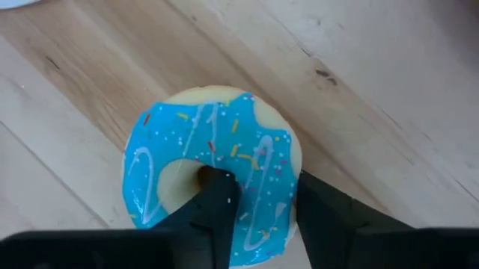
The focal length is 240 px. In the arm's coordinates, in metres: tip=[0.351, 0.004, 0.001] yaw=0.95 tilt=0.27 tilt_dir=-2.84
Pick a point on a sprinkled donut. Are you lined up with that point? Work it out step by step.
Sprinkled donut: pixel (215, 128)
Where the gripper would land: (262, 177)
Gap right in the image ≈ -0.016 m
Gap up in the image ≈ 0.024 m
Image right, in the arm's axes = (cos(yaw), sin(yaw)) = (cos(0.95), sin(0.95)) = (0.582, 0.813)
Image up, in the arm's axes = (-sin(yaw), cos(yaw)) = (-0.813, 0.582)
Move = gap right × image right + gap up × image up = -0.016 × (0.582, 0.813) + 0.024 × (-0.813, 0.582) = (-0.029, 0.001) m
New position = tip + move = (0.351, 0.004) + (-0.029, 0.001) = (0.322, 0.005) m
Length of the move = √((-0.029)² + 0.001²) = 0.029 m
Lined up (within 0.02 m)? 0.029 ≥ 0.02, so no
